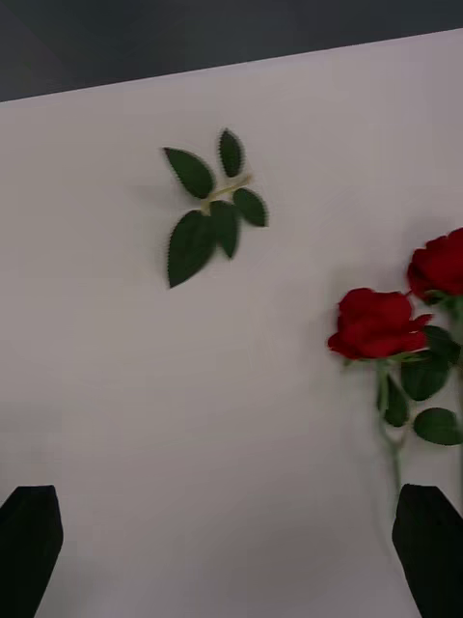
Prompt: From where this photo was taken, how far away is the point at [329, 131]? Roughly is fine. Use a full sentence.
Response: Relative to the camera, the point at [329, 131] sits at a depth of 17 in.

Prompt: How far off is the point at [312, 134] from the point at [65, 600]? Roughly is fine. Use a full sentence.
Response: The distance of the point at [65, 600] from the point at [312, 134] is about 19 in.

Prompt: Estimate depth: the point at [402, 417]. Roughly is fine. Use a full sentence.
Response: The point at [402, 417] sits 14 in from the camera.

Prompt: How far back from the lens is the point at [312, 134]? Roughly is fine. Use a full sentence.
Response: Measured from the camera, the point at [312, 134] is 16 in away.

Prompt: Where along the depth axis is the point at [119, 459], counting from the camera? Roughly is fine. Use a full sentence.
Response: From where the picture was taken, the point at [119, 459] is about 12 in away.

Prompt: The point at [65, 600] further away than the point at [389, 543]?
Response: no

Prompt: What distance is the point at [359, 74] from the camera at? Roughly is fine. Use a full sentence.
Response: The point at [359, 74] sits 18 in from the camera.

